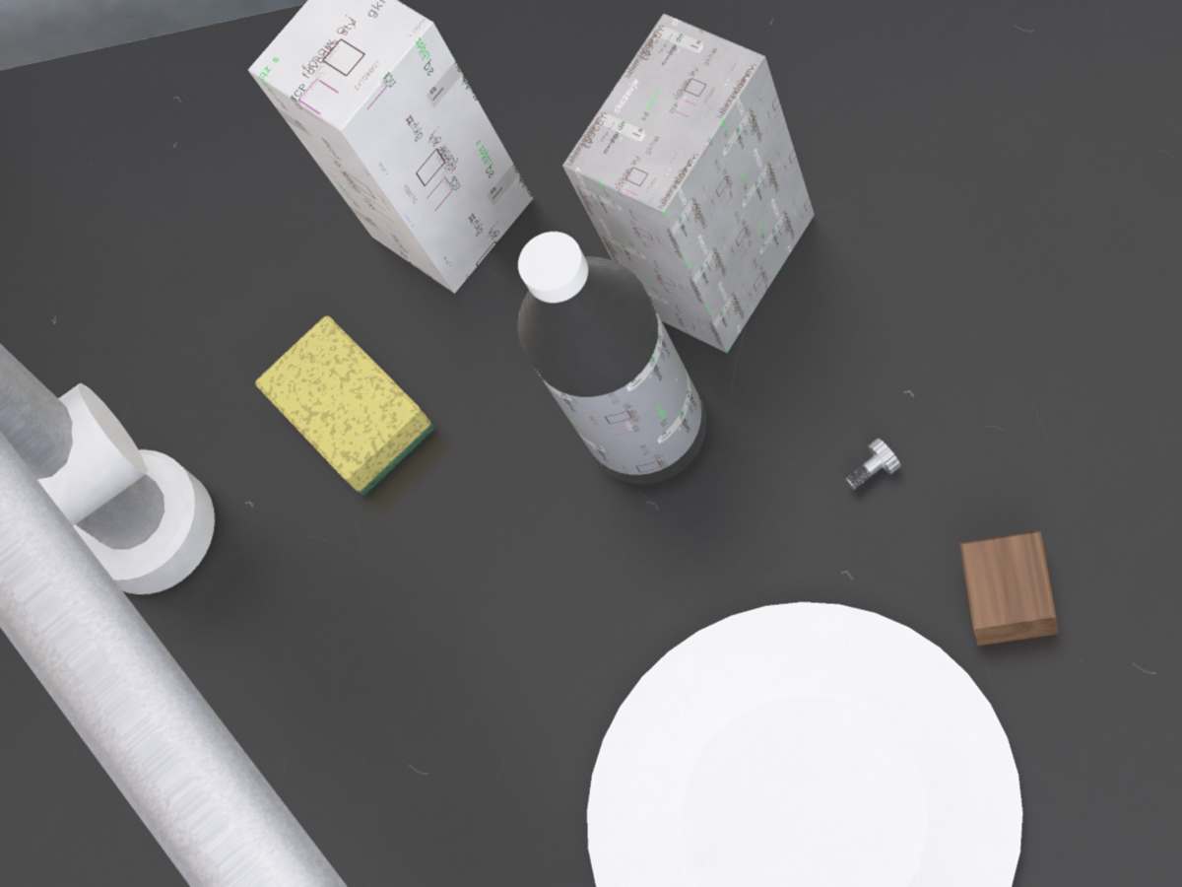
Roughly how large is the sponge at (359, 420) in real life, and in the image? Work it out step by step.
Actual size: about 9.2 cm
Edges: (291, 348), (399, 461)
Size in pixels = sqrt((399 - 291)^2 + (461 - 348)^2) = 156 px
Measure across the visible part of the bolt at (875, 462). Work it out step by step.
Actual size: about 2.8 cm
Edges: (849, 484), (891, 450)
Size in pixels = sqrt((891 - 849)^2 + (484 - 450)^2) = 54 px
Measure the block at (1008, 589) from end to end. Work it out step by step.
Actual size: about 5.1 cm
Edges: (1000, 537), (1017, 638)
Size in pixels = sqrt((1017 - 1000)^2 + (638 - 537)^2) = 102 px
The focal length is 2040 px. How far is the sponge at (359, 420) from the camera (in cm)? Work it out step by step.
Distance from the camera = focal length * actual size / size in pixels = 2040 * 9.2 / 156 = 120.3 cm
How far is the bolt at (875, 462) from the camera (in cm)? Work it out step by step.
Distance from the camera = focal length * actual size / size in pixels = 2040 * 2.8 / 54 = 105.8 cm
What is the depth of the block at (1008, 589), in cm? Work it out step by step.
Distance from the camera = focal length * actual size / size in pixels = 2040 * 5.1 / 102 = 102.0 cm
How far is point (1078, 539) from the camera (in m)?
1.048
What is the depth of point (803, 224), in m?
1.144
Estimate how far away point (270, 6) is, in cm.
147.1
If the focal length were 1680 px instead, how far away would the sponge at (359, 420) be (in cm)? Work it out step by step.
Distance from the camera = focal length * actual size / size in pixels = 1680 * 9.2 / 156 = 99.1 cm
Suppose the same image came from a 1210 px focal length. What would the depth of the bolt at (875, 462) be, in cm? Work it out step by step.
Distance from the camera = focal length * actual size / size in pixels = 1210 * 2.8 / 54 = 62.7 cm
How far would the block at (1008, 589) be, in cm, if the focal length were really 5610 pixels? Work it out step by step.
Distance from the camera = focal length * actual size / size in pixels = 5610 * 5.1 / 102 = 280.5 cm
